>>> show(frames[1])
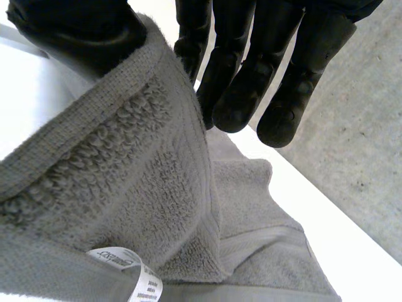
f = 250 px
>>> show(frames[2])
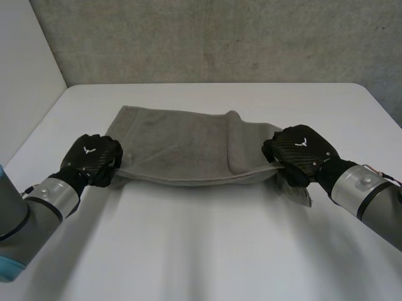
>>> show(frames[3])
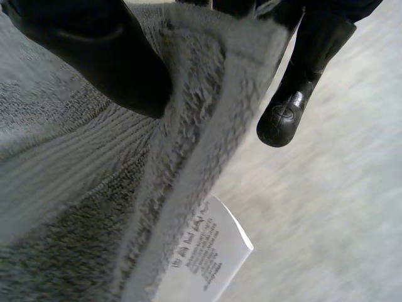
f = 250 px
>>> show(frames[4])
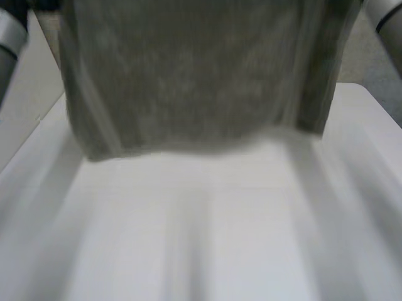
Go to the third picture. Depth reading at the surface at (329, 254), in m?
0.497 meters
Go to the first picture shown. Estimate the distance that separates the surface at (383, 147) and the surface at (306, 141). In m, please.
0.166 meters
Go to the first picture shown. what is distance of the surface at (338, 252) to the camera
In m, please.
0.431 meters
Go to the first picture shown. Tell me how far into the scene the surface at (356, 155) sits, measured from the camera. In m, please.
0.575 meters
